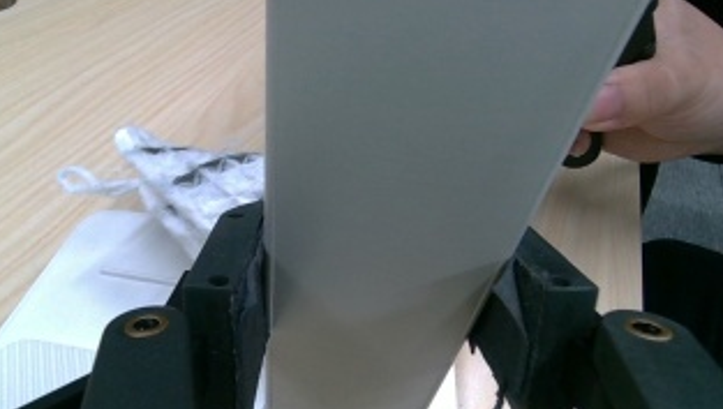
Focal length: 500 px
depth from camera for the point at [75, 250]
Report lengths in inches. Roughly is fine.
9

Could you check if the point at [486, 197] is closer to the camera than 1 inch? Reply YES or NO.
NO

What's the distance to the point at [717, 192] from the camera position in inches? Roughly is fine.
58

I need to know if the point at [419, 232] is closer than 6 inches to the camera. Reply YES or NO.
YES

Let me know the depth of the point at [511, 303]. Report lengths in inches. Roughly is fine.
3

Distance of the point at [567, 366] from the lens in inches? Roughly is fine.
3

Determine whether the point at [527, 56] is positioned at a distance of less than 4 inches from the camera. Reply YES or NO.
YES

